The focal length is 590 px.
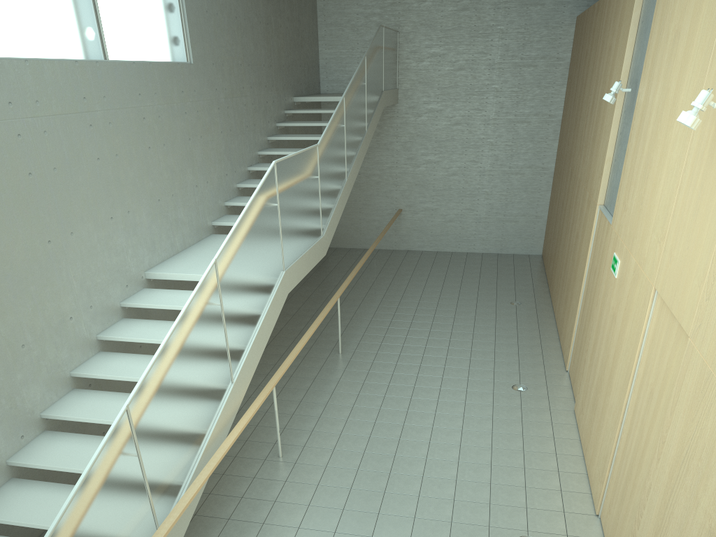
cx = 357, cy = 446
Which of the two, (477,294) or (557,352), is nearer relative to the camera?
(557,352)

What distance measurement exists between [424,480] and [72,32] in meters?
4.91

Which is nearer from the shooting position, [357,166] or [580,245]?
[580,245]

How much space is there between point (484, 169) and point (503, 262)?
187 cm

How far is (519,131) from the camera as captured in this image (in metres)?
11.5

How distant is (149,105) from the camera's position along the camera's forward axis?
6.10 metres

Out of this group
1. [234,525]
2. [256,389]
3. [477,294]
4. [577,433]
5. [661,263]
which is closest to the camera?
[661,263]

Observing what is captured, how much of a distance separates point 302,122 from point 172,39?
11.9 feet

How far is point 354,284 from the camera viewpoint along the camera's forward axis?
11.0 metres

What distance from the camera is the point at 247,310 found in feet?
17.0

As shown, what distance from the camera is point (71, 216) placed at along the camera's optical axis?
5127 millimetres

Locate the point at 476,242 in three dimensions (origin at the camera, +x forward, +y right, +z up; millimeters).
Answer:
(12740, 2542, 4361)

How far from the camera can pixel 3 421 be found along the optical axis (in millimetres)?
4594

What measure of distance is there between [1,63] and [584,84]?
7.65m

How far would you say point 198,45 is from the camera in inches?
274

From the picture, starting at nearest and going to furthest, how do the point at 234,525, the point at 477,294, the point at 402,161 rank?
the point at 234,525 < the point at 477,294 < the point at 402,161

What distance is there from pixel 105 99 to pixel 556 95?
8909 mm

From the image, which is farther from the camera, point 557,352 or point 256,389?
point 557,352

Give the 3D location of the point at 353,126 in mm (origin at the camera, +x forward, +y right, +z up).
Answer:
(8328, -64, 4488)

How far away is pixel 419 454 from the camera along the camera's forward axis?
610 cm

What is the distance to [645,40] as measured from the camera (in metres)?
5.40

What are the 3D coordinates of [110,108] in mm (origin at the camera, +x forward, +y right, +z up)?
(5498, -2294, 3124)

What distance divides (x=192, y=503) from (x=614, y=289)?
4.11m
